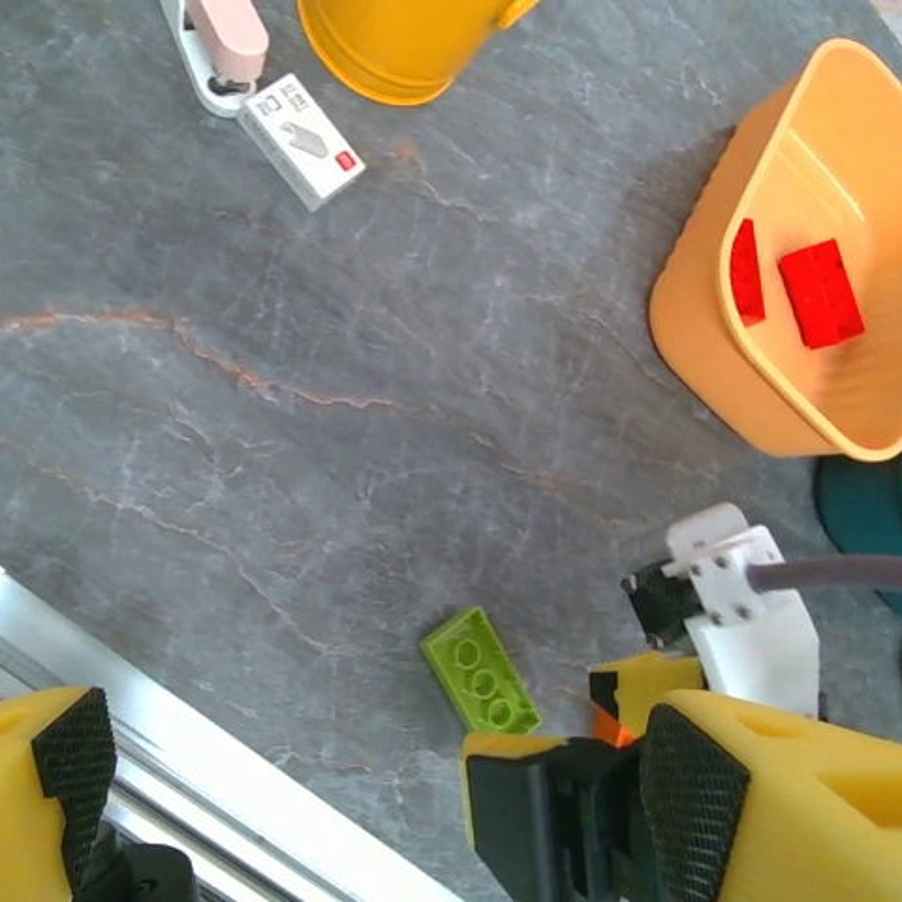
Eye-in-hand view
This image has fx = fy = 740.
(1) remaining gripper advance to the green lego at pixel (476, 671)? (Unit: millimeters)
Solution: Approx. 190 millimeters
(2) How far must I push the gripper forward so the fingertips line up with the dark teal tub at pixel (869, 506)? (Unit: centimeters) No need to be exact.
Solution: Approx. 30 centimeters
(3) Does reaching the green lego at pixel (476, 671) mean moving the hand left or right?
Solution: Right
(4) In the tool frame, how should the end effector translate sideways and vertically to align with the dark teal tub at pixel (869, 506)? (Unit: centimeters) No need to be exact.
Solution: 28 centimeters to the right / 14 centimeters down
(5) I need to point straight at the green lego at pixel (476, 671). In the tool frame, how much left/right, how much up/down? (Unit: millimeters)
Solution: 45 millimeters to the right / 164 millimeters down
